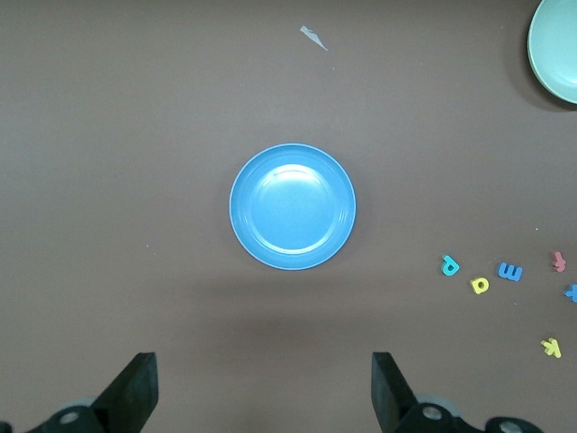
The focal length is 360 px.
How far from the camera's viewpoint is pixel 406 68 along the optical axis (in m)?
0.575

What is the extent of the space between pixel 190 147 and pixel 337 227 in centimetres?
26.9

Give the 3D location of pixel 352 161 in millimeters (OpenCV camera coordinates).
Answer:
(103, -88, 585)

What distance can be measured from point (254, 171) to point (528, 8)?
19.54 inches

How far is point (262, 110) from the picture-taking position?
0.582 metres

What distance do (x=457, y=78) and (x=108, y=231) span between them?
0.616 metres

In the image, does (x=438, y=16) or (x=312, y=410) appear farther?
(x=312, y=410)

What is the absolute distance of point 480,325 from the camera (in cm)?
59.8

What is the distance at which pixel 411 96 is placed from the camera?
1.894ft

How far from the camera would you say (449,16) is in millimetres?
570

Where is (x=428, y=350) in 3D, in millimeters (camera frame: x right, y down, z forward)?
(235, 226, 601)

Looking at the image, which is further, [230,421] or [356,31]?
[230,421]

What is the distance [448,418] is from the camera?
101 mm

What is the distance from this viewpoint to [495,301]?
595mm

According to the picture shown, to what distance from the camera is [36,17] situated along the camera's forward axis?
57.8 centimetres

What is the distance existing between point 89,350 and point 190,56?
0.516 metres

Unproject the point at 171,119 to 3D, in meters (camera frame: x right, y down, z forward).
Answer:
(-0.187, -0.156, 0.585)

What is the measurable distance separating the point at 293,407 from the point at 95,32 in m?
0.696

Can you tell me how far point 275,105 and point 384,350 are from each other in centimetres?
44.1

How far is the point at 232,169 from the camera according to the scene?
1.931 ft
